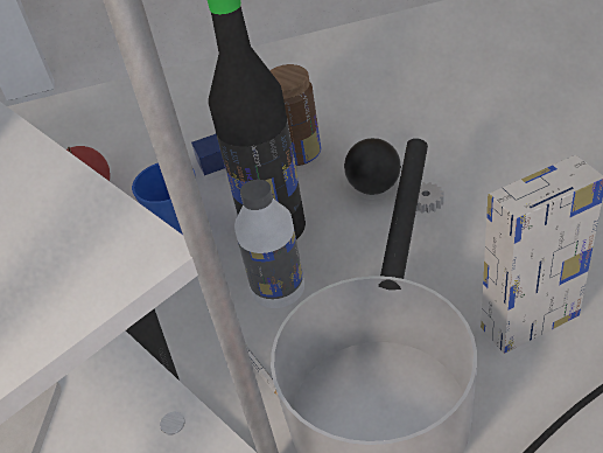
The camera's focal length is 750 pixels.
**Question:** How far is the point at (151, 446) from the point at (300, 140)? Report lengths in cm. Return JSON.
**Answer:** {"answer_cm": 41.9}

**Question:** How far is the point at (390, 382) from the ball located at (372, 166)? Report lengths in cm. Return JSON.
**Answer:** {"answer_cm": 26.2}

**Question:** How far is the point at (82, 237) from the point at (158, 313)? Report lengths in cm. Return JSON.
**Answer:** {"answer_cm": 34.2}

